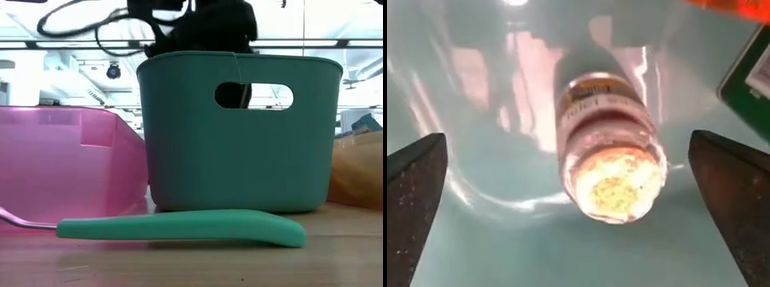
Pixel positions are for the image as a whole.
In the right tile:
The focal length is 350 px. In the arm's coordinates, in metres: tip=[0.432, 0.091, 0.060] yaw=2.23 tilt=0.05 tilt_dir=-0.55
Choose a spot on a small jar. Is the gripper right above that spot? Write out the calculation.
Small jar: at (611, 153)
Going straight down, the gripper lands at: (575, 115)
Offset right in the image: about 0.012 m
Offset up in the image: about -0.004 m
Image right, in the arm's axes = (cos(yaw), sin(yaw)) = (cos(2.23), sin(2.23)) = (-0.612, 0.790)
Image up, in the arm's axes = (-sin(yaw), cos(yaw)) = (-0.790, -0.612)
Move = offset right * image right + offset up * image up = 0.012 * (-0.612, 0.790) + (-0.004) * (-0.790, -0.612) = (-0.004, 0.012) m
New position = tip + move = (0.432, 0.091) + (-0.004, 0.012) = (0.428, 0.103) m
Distance to move = sqrt((-0.004)^2 + 0.012^2) = 0.013 m
Lined up (within 0.02 m)? 0.013 < 0.02, so yes
